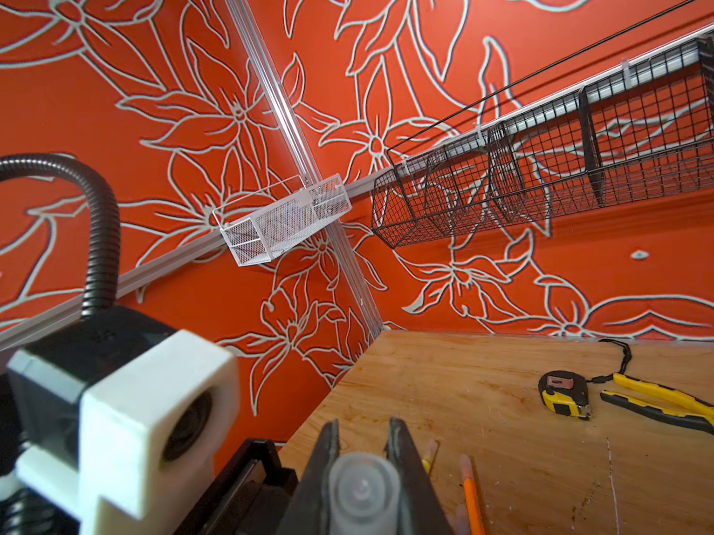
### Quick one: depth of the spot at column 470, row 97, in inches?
20.8 in

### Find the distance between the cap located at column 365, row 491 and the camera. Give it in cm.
6.8 cm

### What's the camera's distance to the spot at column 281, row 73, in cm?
76.7 cm

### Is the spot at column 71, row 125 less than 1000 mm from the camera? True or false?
True

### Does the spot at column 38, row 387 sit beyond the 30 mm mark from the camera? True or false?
True

